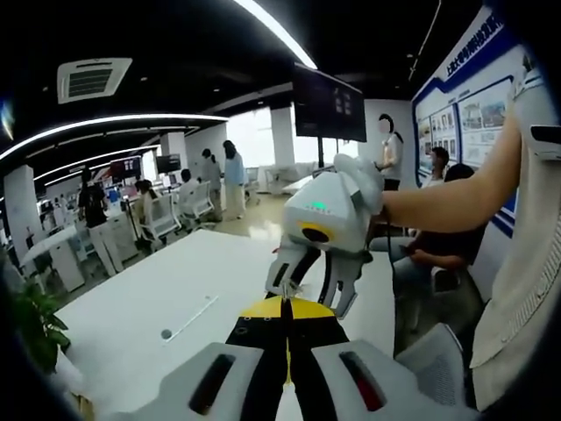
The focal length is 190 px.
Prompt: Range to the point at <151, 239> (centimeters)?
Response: The point at <151, 239> is at a depth of 208.9 centimeters.

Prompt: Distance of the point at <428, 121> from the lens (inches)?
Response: The z-distance from the camera to the point at <428, 121> is 94.3 inches.

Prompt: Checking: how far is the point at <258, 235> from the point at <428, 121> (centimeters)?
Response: A string stretched from the point at <258, 235> to the point at <428, 121> would measure 380.7 centimeters.

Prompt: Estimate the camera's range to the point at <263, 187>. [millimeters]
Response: In this image, the depth of the point at <263, 187> is roughly 5388 millimeters.

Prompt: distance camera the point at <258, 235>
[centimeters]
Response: The distance from the camera to the point at <258, 235> is 300.4 centimeters.

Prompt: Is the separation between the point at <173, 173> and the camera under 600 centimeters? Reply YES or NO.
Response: YES

